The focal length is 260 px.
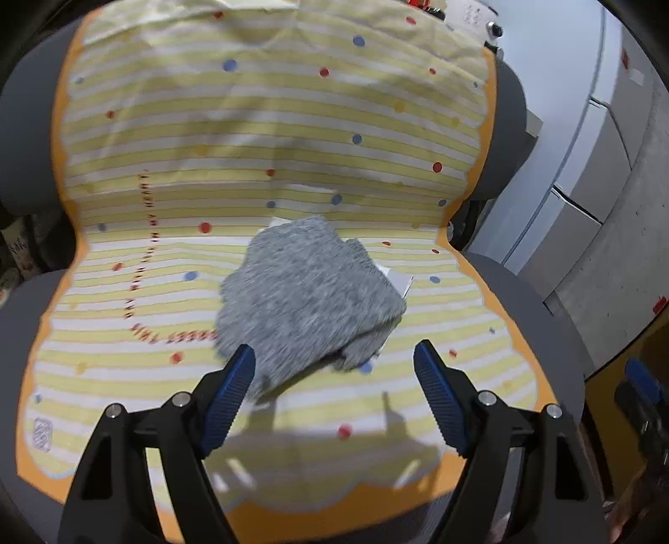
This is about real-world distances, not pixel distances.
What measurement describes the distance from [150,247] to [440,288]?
0.38 meters

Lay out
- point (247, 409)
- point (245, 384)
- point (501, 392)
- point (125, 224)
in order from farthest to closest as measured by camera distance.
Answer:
point (125, 224)
point (501, 392)
point (247, 409)
point (245, 384)

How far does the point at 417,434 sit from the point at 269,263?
18.1cm

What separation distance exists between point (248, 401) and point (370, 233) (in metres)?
0.28

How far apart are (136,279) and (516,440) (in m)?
0.33

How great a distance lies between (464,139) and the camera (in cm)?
28.7

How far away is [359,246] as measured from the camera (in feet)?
0.75

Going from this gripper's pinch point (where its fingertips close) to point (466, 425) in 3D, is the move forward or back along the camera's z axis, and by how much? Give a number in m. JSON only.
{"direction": "back", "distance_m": 0.067}

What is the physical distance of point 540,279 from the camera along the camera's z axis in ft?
2.10

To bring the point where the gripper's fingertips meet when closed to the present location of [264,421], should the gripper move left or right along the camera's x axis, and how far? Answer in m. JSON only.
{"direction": "left", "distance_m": 0.048}

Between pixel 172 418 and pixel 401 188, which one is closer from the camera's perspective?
pixel 172 418

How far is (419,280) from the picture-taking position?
0.32 m

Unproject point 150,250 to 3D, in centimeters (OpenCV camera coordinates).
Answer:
(-23.0, -4.1, 26.3)

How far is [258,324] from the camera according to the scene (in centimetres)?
16.4

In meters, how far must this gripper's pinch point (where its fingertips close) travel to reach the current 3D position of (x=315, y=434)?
0.08

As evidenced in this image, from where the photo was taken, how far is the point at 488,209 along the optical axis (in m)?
0.62

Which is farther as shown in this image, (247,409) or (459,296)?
(459,296)

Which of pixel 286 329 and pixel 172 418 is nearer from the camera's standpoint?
pixel 172 418

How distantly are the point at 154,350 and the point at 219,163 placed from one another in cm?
20.0

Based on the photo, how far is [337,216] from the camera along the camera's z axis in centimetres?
33.1

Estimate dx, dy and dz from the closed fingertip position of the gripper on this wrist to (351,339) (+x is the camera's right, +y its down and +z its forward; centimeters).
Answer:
(1.3, 0.6, 5.1)

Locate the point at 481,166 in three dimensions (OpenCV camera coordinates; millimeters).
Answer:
(226, -176, 318)

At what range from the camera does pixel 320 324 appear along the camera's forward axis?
0.17m

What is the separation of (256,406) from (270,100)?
10.87 inches

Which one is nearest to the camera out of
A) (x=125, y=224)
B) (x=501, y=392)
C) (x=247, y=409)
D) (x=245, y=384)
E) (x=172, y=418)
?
(x=172, y=418)

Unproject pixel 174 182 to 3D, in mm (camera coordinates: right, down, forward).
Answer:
(-181, -114, 237)

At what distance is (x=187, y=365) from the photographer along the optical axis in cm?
16.9
